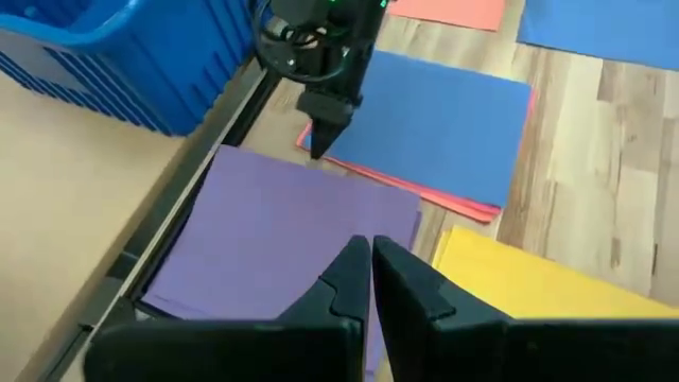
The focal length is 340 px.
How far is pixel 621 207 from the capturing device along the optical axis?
1.474 ft

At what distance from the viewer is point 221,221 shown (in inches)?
19.37

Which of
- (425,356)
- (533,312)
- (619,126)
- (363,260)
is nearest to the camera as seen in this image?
(425,356)

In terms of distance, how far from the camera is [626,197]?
1.490 ft

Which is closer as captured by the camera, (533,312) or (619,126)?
(533,312)

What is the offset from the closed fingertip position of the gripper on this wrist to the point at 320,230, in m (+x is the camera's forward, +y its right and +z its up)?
(0.362, -0.039, -0.030)

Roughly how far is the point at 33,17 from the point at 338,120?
0.71 m

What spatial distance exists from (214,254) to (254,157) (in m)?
0.16

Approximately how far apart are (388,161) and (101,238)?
0.43 meters

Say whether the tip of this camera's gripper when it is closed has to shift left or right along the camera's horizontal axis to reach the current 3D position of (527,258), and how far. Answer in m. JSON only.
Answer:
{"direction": "right", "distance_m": 0.222}

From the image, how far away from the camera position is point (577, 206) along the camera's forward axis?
456mm

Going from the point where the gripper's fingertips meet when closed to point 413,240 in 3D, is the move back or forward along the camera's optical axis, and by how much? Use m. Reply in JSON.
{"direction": "forward", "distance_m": 0.346}

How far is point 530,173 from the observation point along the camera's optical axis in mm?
483

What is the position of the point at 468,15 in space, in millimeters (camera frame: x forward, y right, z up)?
(629, 233, 331)

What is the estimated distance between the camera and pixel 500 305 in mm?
407

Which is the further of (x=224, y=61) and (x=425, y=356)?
(x=224, y=61)

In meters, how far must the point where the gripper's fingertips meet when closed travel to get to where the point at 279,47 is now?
0.34

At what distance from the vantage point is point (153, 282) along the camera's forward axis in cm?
46.4

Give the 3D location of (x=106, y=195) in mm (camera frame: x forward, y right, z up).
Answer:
(517, -358, -2)

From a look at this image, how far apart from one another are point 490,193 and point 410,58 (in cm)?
27.8

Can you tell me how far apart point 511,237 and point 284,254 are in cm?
30.0

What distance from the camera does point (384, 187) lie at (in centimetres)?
49.3

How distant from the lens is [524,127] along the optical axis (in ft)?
1.69

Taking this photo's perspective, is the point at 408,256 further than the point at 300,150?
No

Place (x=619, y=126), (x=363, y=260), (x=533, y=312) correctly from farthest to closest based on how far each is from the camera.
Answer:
(x=619, y=126) > (x=533, y=312) > (x=363, y=260)

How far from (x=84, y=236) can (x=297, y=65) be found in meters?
0.40

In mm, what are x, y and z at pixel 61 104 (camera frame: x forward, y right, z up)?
(609, -503, 162)
